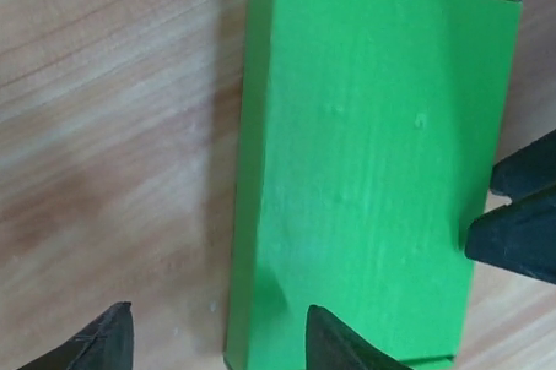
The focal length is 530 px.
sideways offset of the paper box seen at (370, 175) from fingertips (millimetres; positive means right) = +45
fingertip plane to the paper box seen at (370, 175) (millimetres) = 37
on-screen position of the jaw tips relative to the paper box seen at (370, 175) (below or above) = below
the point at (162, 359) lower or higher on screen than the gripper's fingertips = lower
